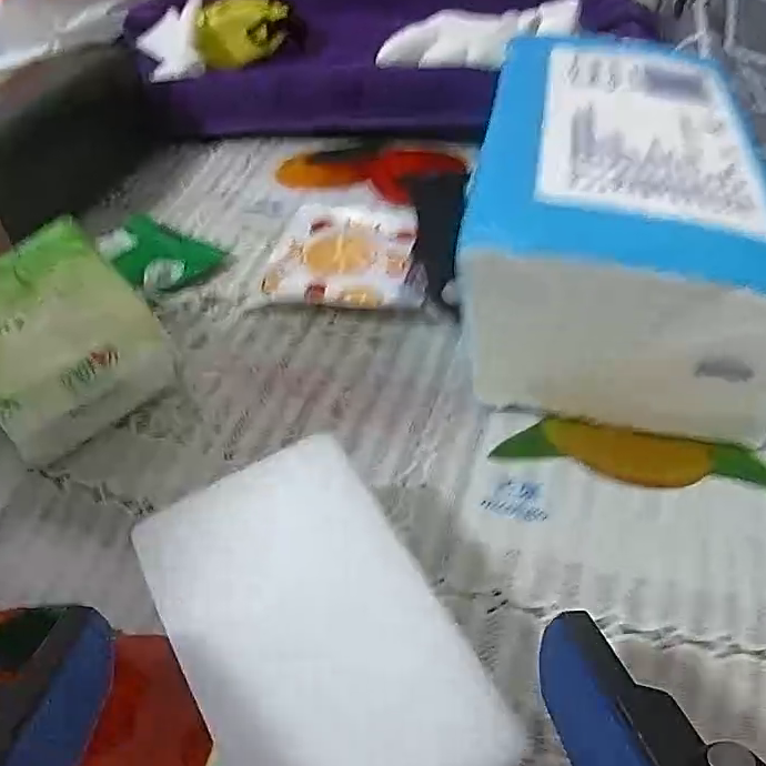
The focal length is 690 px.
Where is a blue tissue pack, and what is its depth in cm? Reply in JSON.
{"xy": [631, 266], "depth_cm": 13.7}
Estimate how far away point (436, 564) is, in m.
0.159
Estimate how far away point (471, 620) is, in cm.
14.9
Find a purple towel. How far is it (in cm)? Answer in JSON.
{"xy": [328, 87], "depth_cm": 28.0}
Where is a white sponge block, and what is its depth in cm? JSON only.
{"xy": [353, 713], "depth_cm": 11.4}
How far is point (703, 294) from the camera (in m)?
0.135
